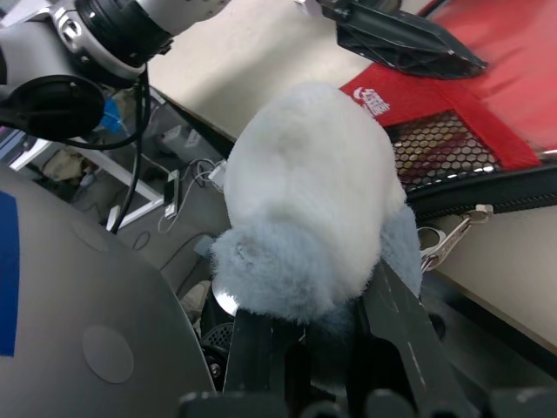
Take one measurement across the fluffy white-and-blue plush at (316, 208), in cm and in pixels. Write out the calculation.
Real size ~ 4.9 cm
Opposite edges: (223, 191), (416, 227)
Apparent size = sqrt((416 - 223)**2 + (227 - 191)**2) = 196 px
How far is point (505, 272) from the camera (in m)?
0.157
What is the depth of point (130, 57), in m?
0.249
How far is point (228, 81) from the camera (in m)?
0.357
